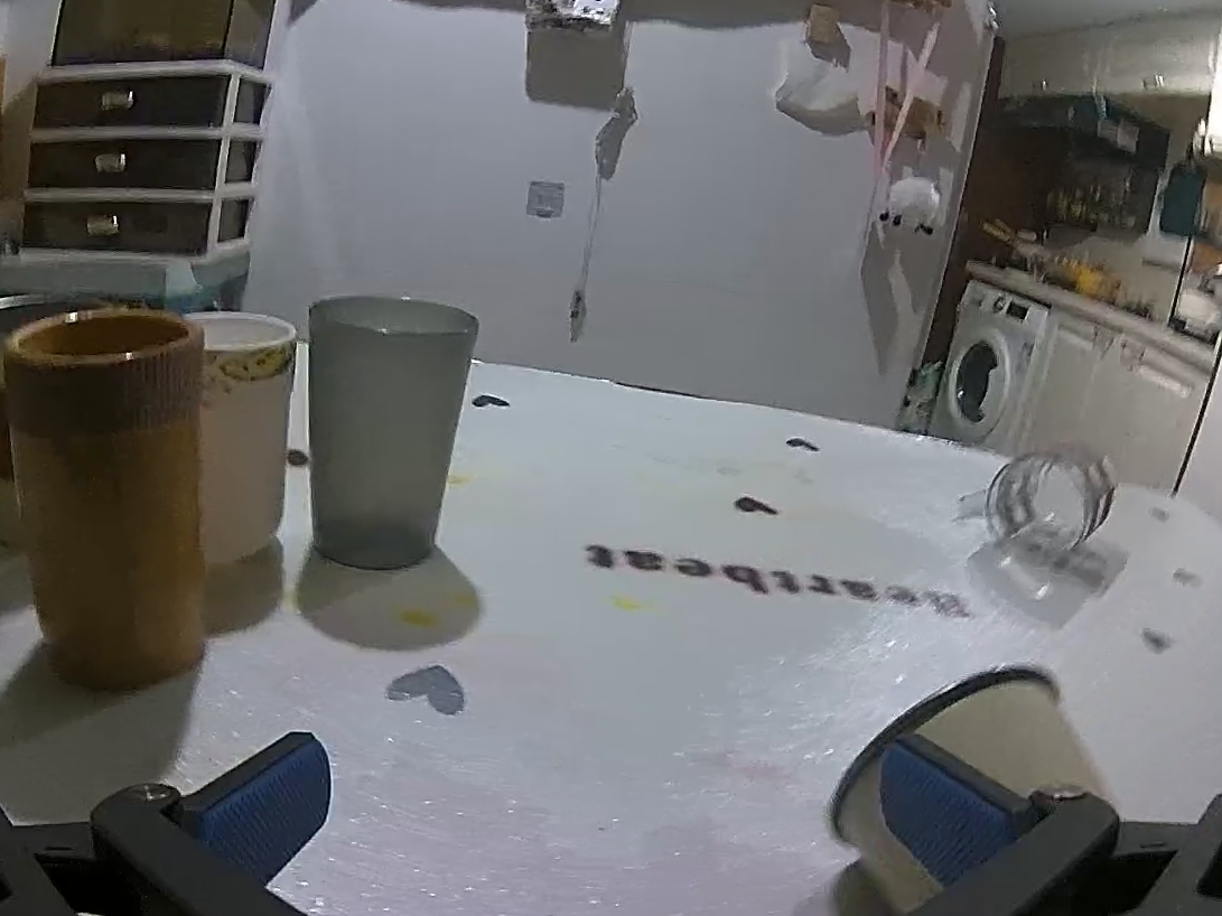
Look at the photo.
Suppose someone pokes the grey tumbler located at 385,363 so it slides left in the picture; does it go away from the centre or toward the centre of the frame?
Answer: away from the centre
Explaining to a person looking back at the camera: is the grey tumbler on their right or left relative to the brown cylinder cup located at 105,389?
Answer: left
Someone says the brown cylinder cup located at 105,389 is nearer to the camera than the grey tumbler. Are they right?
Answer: yes
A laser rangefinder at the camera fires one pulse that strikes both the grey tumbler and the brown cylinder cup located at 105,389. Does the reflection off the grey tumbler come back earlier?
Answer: no
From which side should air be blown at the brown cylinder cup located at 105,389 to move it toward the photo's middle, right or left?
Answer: left
